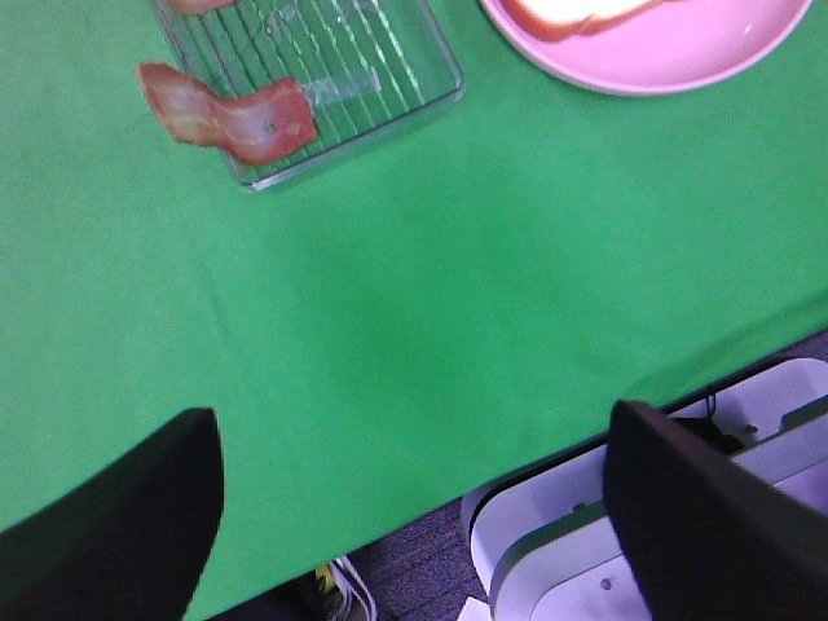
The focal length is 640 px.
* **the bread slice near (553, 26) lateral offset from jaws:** Right: 86mm.
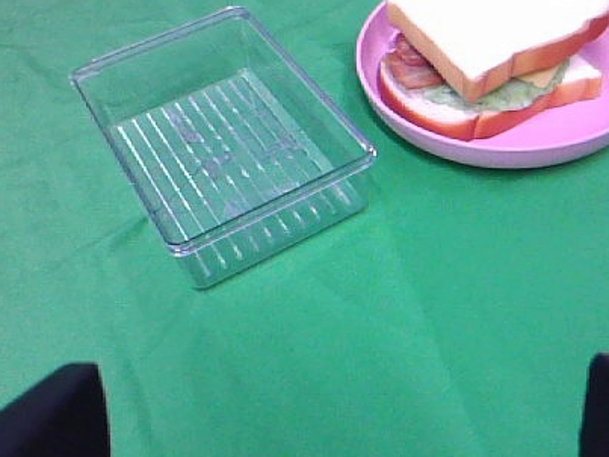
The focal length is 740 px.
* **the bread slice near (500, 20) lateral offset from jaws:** Right: 111mm.
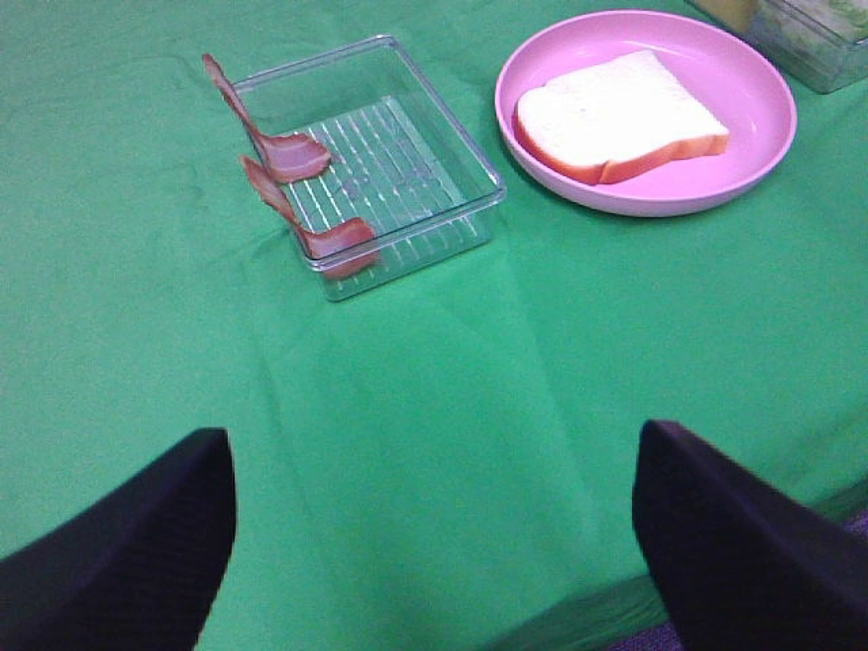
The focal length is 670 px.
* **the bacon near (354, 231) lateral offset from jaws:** Left: 47mm.
